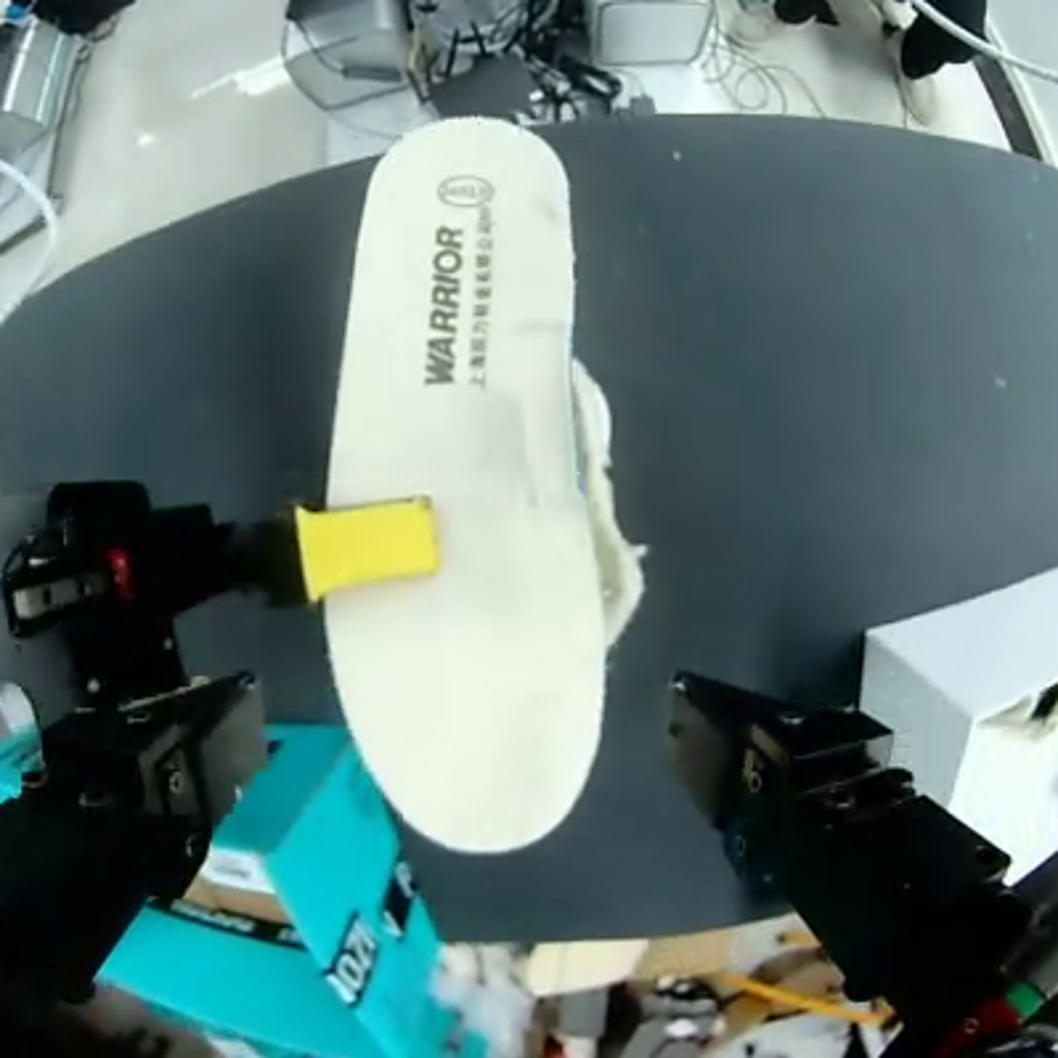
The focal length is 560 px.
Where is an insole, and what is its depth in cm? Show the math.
Pixel: (462, 502)
Edge pixels: (330, 486), (582, 486)
Size in the image = 582 - 330 = 252 px
Actual size ~ 7.4 cm
Distance = focal length * actual size / size in the image = 560 * 7.4 / 252 = 16.4 cm
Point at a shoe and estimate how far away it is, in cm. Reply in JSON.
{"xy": [600, 491], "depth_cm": 28.0}
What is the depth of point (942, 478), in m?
0.295
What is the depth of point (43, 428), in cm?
42.7
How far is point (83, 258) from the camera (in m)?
1.227
